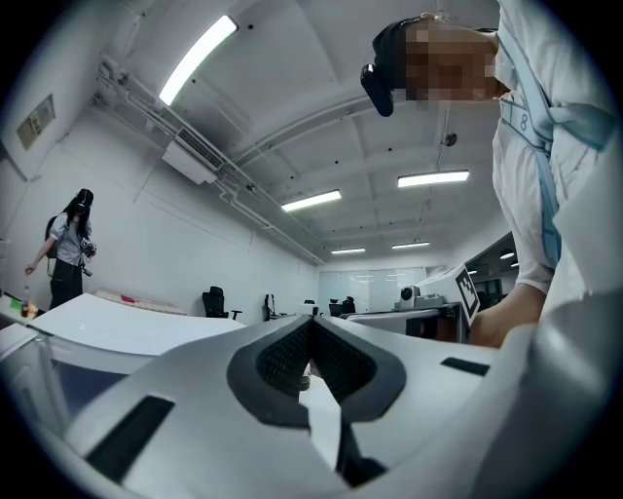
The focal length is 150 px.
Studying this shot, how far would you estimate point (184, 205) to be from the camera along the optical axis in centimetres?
215.5

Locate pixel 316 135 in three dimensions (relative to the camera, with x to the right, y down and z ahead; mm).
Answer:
(90, -1859, 2138)

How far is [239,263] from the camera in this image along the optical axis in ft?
10.58

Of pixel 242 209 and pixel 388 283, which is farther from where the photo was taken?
pixel 388 283

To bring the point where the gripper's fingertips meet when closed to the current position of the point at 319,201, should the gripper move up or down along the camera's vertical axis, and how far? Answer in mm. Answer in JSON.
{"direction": "up", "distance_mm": 876}

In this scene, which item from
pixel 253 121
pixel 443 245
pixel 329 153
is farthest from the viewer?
pixel 443 245

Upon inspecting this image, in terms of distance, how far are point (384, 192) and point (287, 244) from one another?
3.15m

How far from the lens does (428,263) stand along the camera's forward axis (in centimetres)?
464.0

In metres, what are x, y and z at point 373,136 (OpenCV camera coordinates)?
(1.048, -1.857, 2.051)

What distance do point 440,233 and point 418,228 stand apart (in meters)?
1.22

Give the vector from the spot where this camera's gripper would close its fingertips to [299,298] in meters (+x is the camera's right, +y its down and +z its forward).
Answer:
(-0.450, 1.854, 5.046)

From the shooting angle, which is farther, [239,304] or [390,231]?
[390,231]

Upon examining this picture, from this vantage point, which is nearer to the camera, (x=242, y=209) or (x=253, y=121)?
(x=253, y=121)

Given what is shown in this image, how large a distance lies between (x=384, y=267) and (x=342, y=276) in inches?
68.69

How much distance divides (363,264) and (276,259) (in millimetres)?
3448

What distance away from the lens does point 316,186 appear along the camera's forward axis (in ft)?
10.99

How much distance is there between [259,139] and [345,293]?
5.60 m

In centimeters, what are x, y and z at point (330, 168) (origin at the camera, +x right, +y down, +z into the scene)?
(39.0, -161.0, 280.8)

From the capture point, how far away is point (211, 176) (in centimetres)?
209.9

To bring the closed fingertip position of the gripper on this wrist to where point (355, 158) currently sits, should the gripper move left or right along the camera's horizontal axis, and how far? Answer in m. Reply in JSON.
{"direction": "right", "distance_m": 0.841}

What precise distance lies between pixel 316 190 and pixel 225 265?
2.73 m

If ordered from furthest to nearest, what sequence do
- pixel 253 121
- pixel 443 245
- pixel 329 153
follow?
pixel 443 245 → pixel 329 153 → pixel 253 121

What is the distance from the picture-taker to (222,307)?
241.9cm

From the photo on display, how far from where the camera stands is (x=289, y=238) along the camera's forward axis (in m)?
4.15

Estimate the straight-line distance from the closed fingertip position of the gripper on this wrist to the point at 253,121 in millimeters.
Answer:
2696

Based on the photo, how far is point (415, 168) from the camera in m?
2.46

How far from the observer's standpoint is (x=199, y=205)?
7.938 feet
